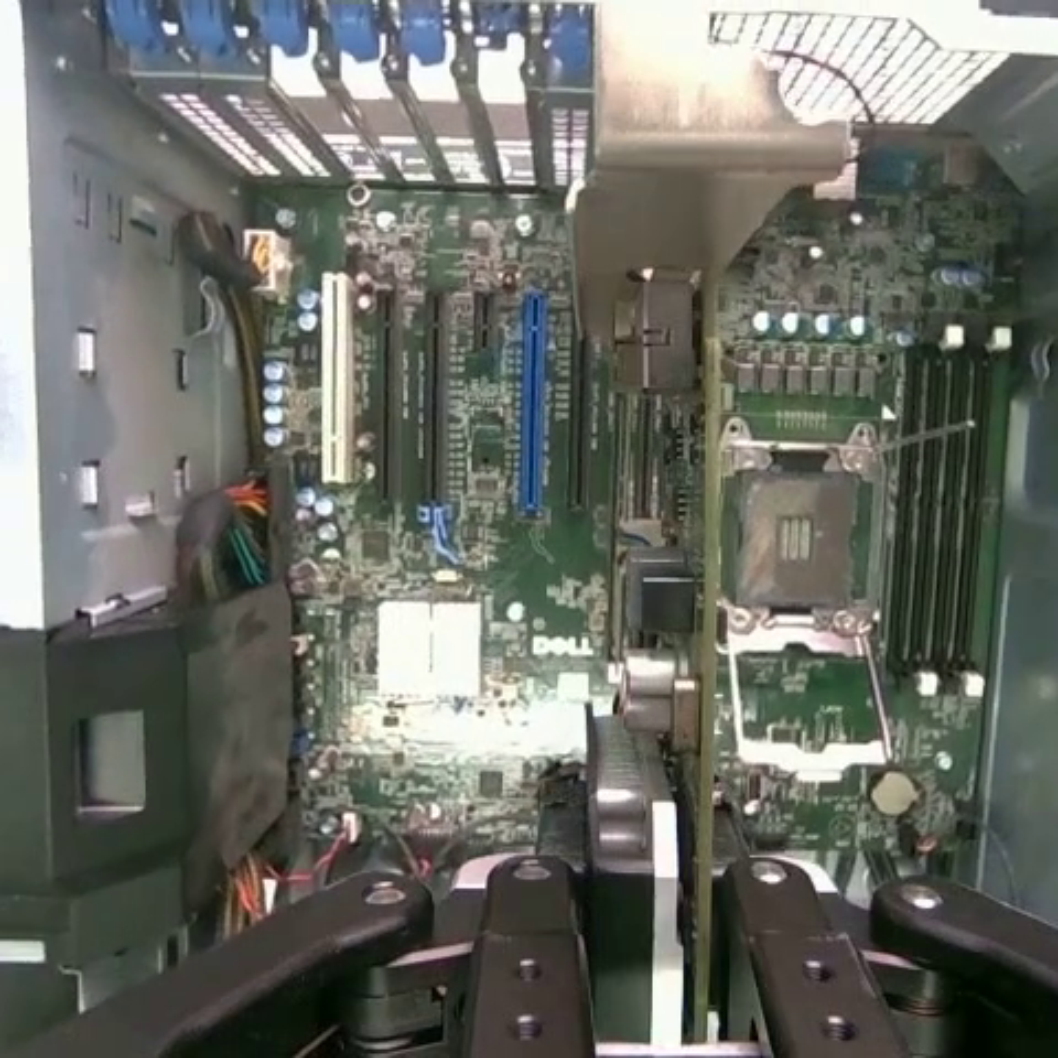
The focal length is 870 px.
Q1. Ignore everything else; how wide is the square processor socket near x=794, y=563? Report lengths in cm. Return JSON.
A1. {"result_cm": 4.8}

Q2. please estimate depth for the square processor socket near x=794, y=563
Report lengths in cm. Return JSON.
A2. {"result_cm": 37.8}

